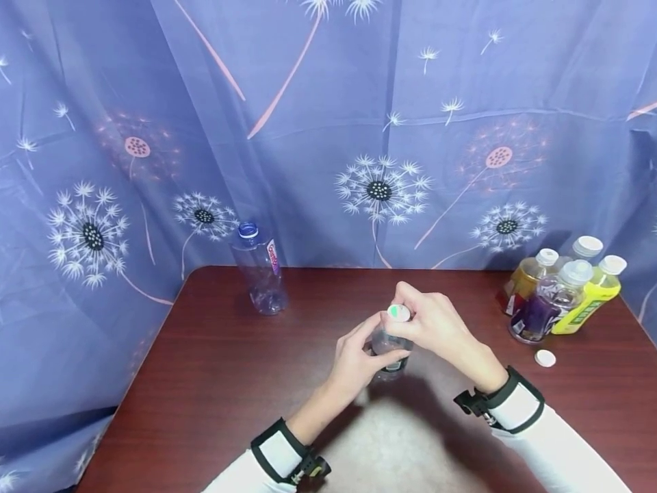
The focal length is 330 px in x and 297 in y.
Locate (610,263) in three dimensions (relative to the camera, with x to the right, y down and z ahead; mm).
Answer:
(446, 30, 495)

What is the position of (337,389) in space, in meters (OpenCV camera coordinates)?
(0.013, 0.214, 0.441)

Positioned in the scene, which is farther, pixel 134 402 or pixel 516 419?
pixel 134 402

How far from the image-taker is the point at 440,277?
777mm

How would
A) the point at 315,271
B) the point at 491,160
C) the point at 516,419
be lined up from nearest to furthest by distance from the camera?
the point at 516,419
the point at 491,160
the point at 315,271

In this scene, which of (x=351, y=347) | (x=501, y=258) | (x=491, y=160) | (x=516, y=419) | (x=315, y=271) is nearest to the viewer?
(x=516, y=419)

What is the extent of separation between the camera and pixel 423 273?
794mm

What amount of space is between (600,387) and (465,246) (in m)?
0.36

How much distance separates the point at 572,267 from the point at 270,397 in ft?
1.82

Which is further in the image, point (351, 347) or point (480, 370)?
point (351, 347)

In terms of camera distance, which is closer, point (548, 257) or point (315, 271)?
point (548, 257)

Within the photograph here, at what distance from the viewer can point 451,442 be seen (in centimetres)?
50.9

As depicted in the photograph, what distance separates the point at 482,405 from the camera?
0.38 m

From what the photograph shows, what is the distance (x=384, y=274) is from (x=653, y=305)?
538 mm

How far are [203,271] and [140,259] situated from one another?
187 mm

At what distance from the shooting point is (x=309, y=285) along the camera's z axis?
78.2cm

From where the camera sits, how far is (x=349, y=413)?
0.56 m

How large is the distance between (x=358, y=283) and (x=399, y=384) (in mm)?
283

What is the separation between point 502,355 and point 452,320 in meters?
0.31

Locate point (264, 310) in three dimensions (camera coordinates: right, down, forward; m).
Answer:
(-0.138, 0.154, 0.720)

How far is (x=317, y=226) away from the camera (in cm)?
68.2

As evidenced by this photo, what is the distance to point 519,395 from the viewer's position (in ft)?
1.18

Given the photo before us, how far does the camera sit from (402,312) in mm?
444
